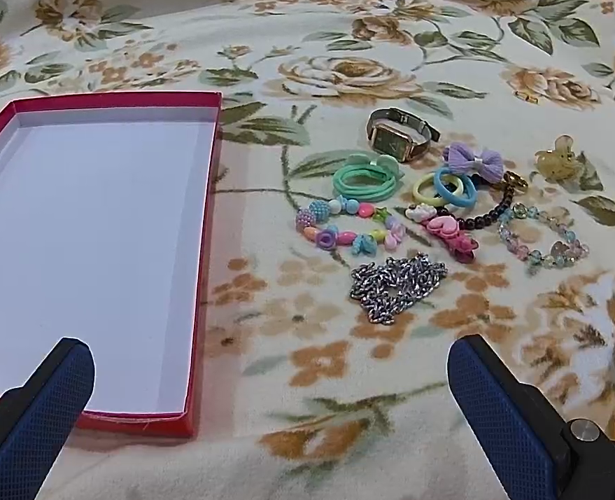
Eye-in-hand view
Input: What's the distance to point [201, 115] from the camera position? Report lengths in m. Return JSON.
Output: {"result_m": 0.367}
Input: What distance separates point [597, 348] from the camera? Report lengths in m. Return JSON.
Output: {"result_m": 0.205}
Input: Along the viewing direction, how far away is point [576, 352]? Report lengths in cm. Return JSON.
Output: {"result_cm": 20.4}
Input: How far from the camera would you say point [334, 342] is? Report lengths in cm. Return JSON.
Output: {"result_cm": 21.8}
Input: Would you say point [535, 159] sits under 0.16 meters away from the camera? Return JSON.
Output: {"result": false}
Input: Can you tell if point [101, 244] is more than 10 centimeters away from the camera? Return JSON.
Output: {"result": true}
